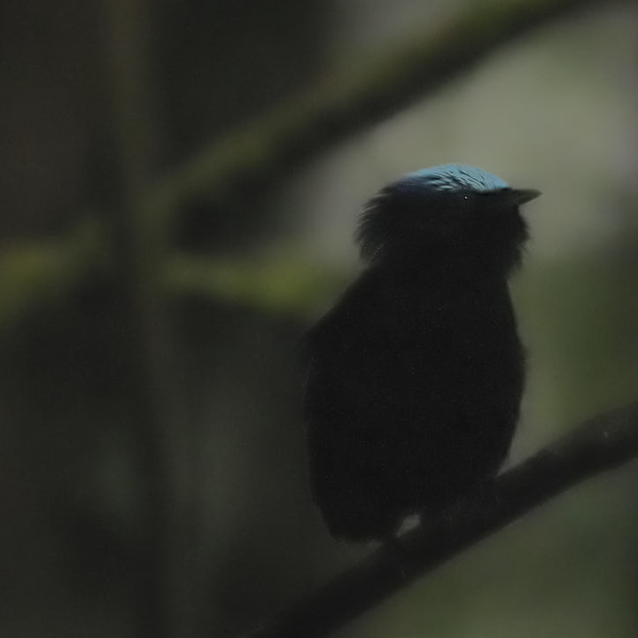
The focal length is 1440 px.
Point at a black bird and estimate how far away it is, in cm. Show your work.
Location: (416, 354)
Edge pixels: (369, 538), (468, 167)
Size in the image = √((468 − 369)² + (538 − 167)²) = 384 px
True size ≈ 7.7 cm
Depth = focal length × true size / size in the image = 1440 × 7.7 / 384 = 28.9 cm
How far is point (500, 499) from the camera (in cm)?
28.4
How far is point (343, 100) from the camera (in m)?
0.30
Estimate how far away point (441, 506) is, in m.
0.29
